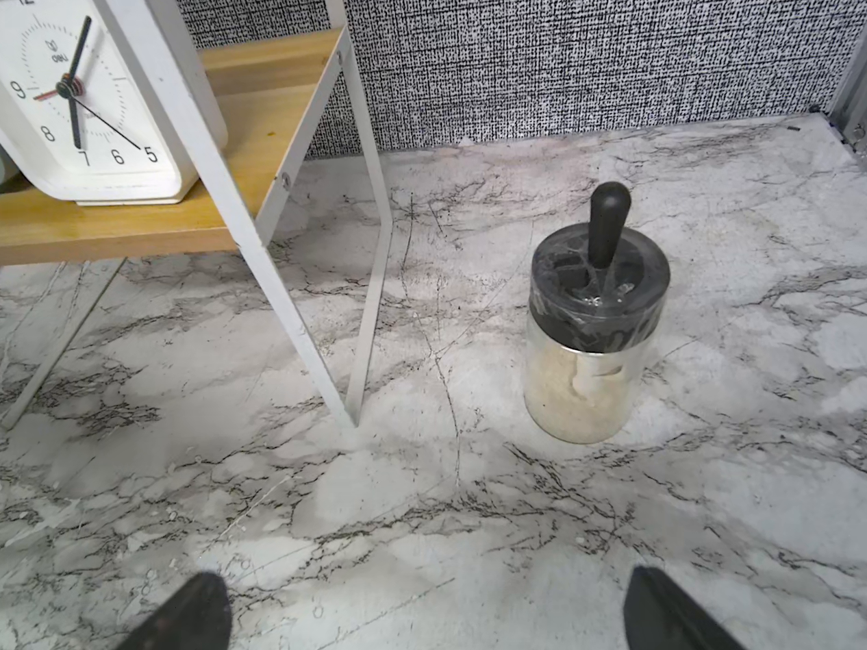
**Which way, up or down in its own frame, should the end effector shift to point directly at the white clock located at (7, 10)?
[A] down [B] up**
B

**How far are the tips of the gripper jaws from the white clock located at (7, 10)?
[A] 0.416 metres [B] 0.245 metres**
B

